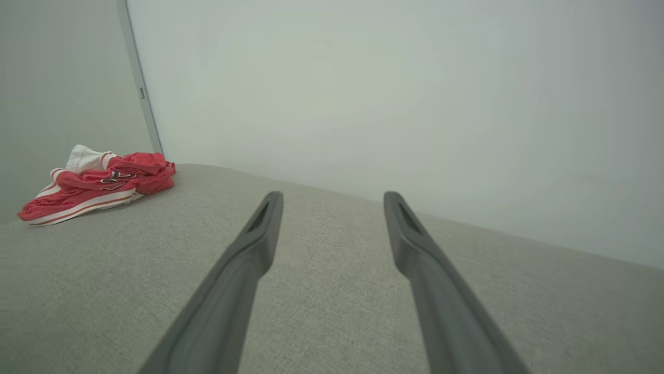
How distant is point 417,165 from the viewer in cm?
55.3

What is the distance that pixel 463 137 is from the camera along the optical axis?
49.4 cm

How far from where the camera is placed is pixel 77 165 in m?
0.388

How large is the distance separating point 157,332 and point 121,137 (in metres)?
0.875

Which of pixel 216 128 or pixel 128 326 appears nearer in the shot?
pixel 128 326

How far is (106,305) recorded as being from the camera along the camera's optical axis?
244 millimetres

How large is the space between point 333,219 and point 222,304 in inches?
12.96

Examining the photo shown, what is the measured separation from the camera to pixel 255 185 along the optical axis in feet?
1.689

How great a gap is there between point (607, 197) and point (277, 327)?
581 millimetres

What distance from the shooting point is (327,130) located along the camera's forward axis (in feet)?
2.036

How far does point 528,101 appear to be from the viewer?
0.429 meters

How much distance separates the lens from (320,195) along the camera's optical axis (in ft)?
1.575

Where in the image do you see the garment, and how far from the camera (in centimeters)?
(98, 184), 37.8 centimeters

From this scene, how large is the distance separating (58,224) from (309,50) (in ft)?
1.841

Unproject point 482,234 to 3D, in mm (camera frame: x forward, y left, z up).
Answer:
(376, -228, -73)

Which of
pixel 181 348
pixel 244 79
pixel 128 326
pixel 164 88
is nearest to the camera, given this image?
pixel 181 348

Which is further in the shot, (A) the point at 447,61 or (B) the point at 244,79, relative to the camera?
(B) the point at 244,79

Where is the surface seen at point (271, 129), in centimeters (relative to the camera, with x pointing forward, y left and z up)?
(69.5, 16.3, 15.3)
